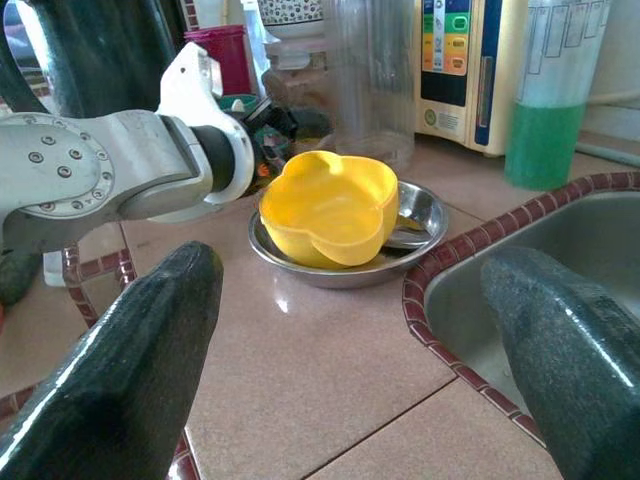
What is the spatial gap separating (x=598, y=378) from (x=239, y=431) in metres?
0.191

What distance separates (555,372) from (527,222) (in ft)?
1.108

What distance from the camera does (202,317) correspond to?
8.5 centimetres

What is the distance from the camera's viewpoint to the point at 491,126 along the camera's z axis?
41.9 centimetres

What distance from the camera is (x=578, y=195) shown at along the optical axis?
0.400m

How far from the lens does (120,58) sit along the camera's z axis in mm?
434

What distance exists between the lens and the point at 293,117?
0.356 meters

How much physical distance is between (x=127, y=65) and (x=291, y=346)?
1.208 feet

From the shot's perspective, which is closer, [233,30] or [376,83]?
[376,83]

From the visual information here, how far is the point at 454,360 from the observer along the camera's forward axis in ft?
0.778

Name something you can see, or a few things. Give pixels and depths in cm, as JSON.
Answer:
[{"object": "shallow metal dish", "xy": [341, 275], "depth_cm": 27.7}]

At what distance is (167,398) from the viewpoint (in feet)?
0.225

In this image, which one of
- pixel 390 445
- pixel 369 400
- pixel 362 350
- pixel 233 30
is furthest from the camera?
pixel 233 30

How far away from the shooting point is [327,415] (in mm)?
214

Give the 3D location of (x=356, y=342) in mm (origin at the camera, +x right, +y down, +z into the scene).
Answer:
(24, 69, 257)

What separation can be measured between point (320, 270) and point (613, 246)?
1.101ft

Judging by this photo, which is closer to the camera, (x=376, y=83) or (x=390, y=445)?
(x=390, y=445)

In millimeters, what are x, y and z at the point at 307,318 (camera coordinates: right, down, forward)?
(-8, 58, 281)
